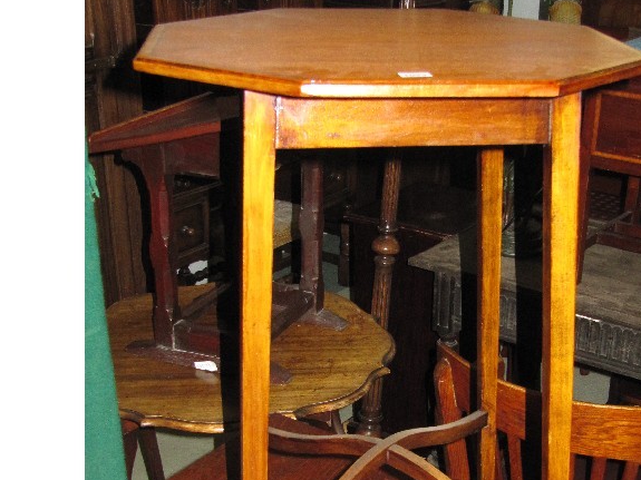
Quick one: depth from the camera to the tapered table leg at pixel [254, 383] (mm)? 1650mm
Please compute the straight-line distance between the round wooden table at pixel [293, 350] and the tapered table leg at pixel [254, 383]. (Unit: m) 1.014m
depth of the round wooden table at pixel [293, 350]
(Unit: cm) 266.2cm
